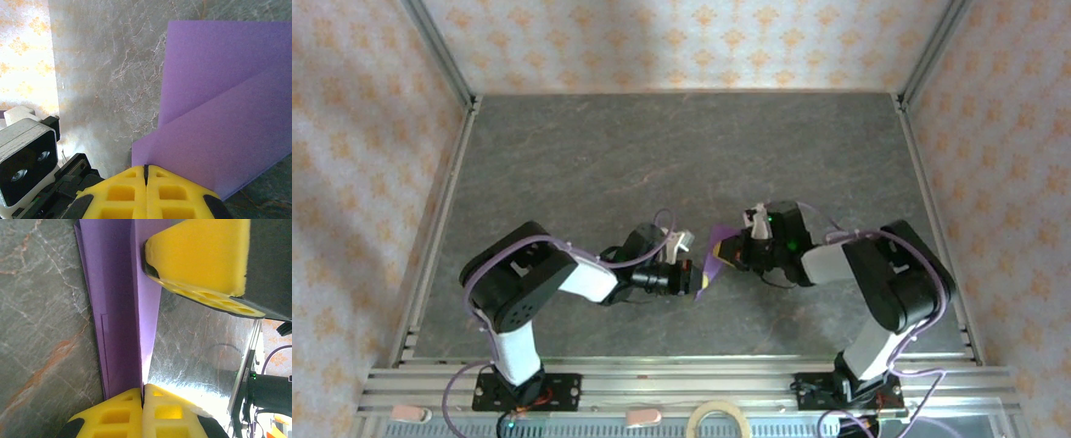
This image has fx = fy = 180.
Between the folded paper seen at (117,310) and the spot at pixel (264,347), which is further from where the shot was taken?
the spot at pixel (264,347)

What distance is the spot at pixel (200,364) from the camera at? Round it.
7 inches

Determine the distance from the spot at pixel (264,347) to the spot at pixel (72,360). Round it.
27 inches

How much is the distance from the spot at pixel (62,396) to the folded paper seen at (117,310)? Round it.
2 inches

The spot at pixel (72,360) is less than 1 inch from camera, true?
no

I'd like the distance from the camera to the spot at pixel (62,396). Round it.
3 inches

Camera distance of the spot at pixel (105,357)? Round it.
3 inches

